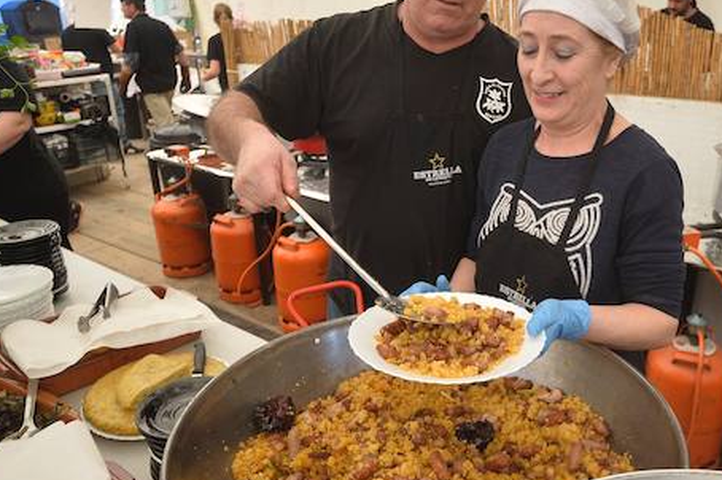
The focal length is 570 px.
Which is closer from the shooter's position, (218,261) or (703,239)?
(703,239)

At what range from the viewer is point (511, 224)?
1.90 m

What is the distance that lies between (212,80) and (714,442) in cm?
791

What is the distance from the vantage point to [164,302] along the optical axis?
202 cm

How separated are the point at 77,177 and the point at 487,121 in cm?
819

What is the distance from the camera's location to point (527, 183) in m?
1.87

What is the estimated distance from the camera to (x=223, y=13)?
8.66m

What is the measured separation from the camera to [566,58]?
5.36ft

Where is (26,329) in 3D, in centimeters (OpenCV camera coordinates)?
(-92, 25, 183)

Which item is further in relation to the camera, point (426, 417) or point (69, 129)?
point (69, 129)

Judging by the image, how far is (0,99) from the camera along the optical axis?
12.1 feet

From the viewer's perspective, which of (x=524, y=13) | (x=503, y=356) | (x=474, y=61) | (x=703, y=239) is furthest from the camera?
(x=703, y=239)

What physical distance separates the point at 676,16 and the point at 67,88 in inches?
328

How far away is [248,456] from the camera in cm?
140

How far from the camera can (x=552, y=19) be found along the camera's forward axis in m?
1.62

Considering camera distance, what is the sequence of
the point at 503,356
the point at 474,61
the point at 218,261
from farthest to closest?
1. the point at 218,261
2. the point at 474,61
3. the point at 503,356

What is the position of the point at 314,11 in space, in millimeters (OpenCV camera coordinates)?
(-517, -2962, 7689)

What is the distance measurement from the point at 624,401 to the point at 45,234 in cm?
206

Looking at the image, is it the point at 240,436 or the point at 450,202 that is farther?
the point at 450,202

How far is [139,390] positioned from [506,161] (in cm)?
132

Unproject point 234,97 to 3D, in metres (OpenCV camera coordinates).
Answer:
(-0.45, -0.54, 2.29)

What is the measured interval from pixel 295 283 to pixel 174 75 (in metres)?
6.78

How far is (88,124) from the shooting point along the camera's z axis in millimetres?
8976
